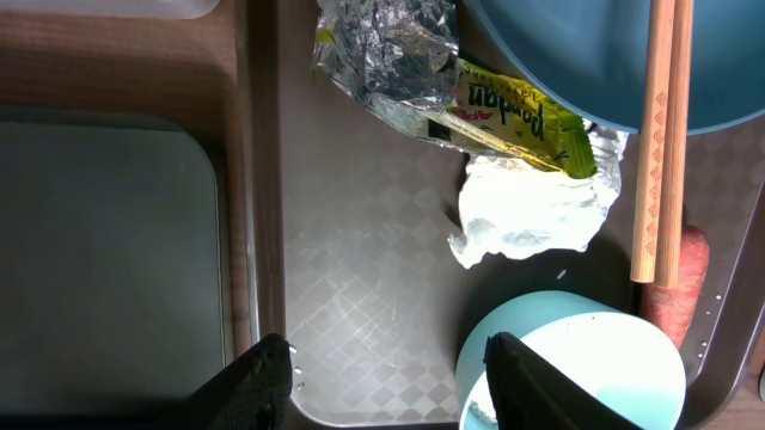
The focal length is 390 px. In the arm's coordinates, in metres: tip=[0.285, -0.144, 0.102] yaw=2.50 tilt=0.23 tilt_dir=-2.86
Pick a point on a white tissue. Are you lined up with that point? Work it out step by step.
White tissue: pixel (532, 210)
Where the gripper would land: (353, 225)
Offset right in the picture ≈ 0.079 m
Offset up in the picture ≈ 0.014 m
Picture right, in the arm's axes = (cos(yaw), sin(yaw)) = (cos(2.50), sin(2.50)) = (-0.801, 0.598)
Picture up, in the arm's axes = (-sin(yaw), cos(yaw)) = (-0.598, -0.801)
Move = offset right * picture right + offset up * picture up = 0.079 * (-0.801, 0.598) + 0.014 * (-0.598, -0.801) = (-0.072, 0.036) m
Goal = tip + move = (0.285, -0.144) + (-0.072, 0.036) = (0.213, -0.108) m
Distance to move = sqrt((-0.072)^2 + 0.036^2) = 0.080 m
Lined up (within 0.02 m)? 0.080 >= 0.02, so no
